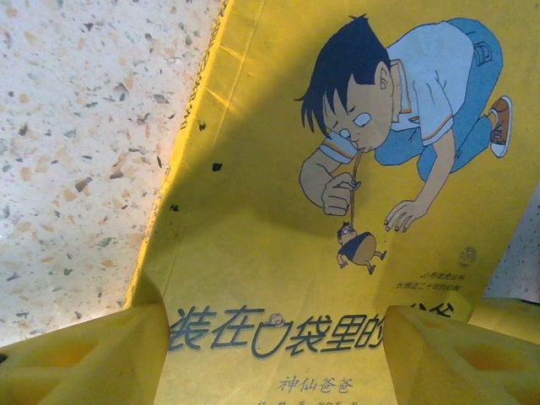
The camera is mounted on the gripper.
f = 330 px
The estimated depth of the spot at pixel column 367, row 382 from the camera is 13.6 cm.
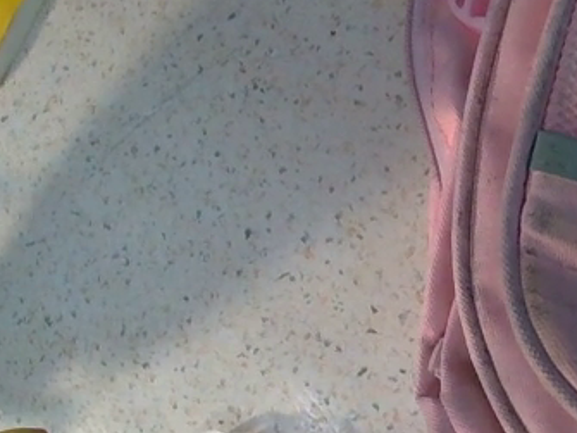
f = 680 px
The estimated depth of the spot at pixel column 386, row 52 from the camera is 25.0 cm.
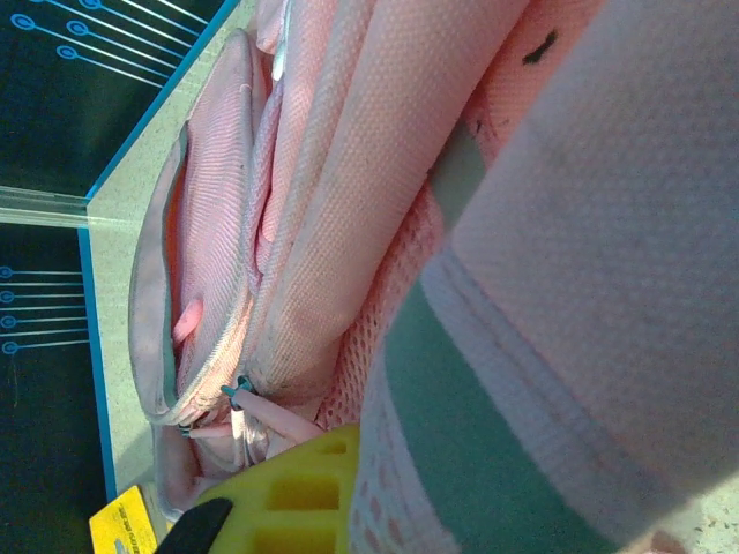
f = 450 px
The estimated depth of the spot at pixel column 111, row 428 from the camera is 60.2 cm.
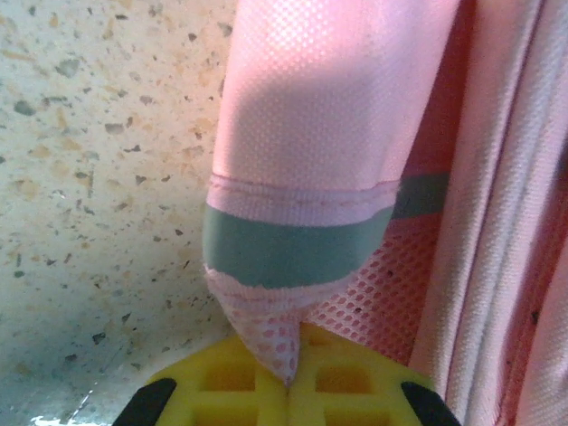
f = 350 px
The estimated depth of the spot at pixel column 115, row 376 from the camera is 8.6 cm.
